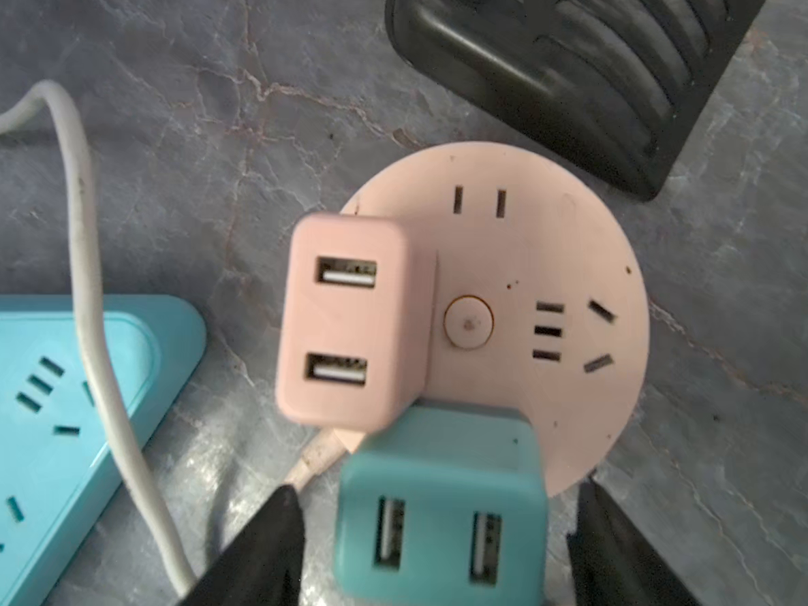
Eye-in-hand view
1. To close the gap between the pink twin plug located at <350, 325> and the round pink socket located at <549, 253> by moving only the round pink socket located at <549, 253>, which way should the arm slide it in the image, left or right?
left
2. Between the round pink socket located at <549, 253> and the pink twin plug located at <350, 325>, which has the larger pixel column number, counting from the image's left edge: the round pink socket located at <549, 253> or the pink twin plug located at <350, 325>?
the round pink socket
